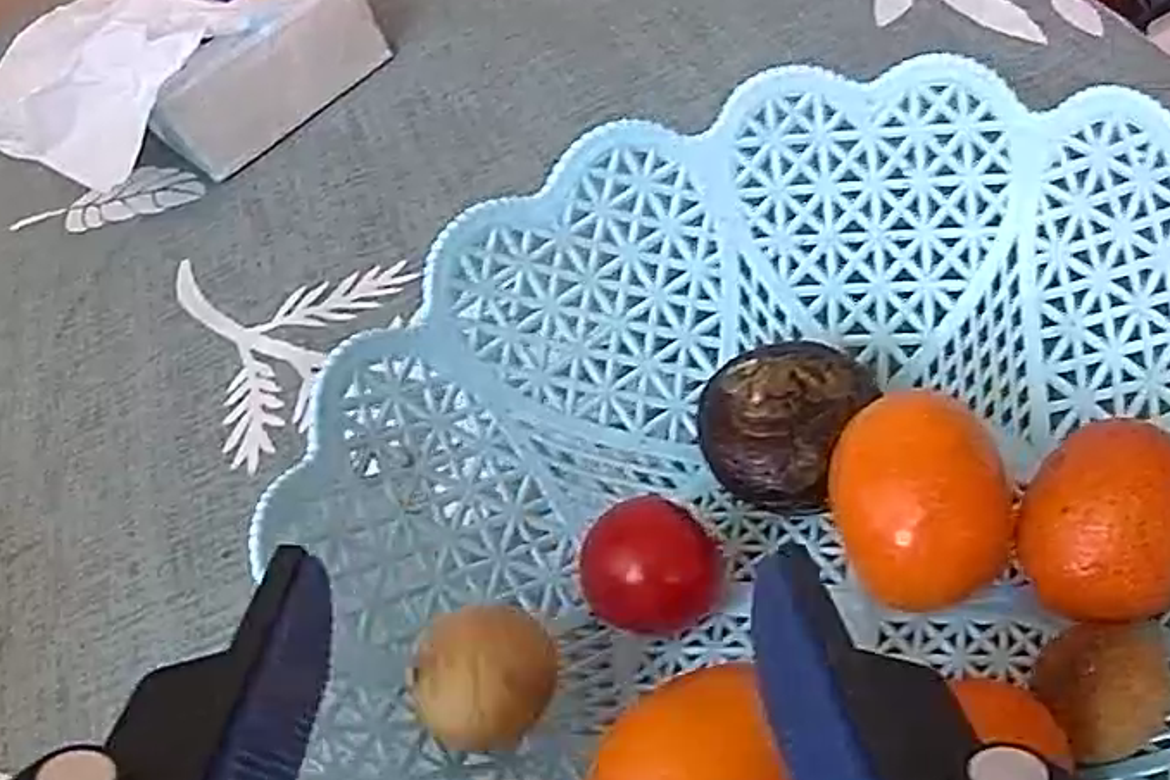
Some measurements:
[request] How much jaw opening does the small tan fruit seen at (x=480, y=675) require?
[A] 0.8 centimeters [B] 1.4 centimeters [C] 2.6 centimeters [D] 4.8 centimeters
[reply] [C]
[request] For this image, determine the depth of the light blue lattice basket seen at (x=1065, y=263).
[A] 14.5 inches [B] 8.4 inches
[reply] [B]
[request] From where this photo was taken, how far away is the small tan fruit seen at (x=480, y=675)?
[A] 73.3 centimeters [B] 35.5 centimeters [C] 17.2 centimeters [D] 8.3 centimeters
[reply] [C]
